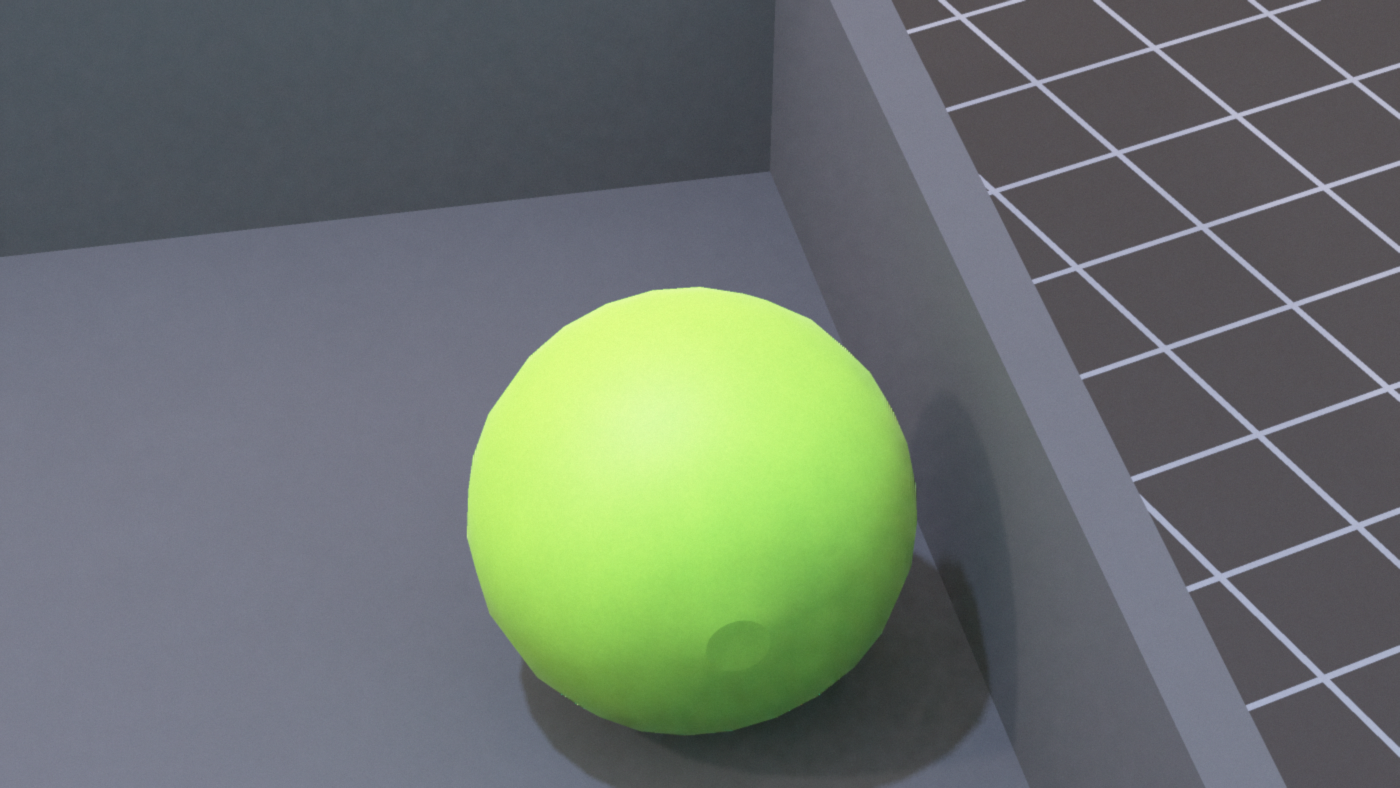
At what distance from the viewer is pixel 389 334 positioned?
76.9cm

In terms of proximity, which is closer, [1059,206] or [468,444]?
[468,444]

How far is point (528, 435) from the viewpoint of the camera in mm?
633

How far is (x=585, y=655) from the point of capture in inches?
24.92

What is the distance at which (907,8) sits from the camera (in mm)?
884

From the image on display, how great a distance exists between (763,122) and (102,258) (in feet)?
0.492

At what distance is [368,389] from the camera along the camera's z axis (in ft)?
2.473

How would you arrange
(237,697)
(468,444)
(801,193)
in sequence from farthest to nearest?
(801,193) > (468,444) > (237,697)

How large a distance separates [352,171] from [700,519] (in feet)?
0.674

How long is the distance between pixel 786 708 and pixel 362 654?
88 millimetres

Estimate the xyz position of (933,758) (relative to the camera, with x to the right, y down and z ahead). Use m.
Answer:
(0.043, 0.067, 0.667)

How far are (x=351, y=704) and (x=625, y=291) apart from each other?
14.2 cm

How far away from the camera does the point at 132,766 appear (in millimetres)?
662

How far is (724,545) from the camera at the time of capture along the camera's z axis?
0.620 meters

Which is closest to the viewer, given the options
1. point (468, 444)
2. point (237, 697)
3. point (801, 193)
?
point (237, 697)

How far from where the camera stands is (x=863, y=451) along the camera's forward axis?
0.634 metres

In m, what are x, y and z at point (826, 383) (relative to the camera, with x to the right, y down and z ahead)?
(0.022, -0.002, 0.636)

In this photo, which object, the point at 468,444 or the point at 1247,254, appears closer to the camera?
the point at 468,444

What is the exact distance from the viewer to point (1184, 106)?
0.851m

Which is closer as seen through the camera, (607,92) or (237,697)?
(237,697)

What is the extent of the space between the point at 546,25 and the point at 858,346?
10.1 centimetres

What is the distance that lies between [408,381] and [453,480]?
0.035 meters

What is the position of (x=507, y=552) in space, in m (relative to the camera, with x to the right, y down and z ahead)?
(-0.034, 0.028, 0.635)
